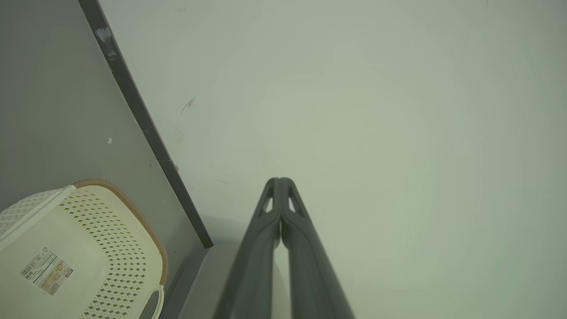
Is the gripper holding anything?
No, its fingers are closed together with nothing visible between them.
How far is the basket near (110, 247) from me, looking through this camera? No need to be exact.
44 cm.
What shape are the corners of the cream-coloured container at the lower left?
rounded
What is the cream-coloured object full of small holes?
a plastic basket
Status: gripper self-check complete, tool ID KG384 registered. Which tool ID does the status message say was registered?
KG384
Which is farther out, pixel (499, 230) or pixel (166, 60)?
Pixel (499, 230).
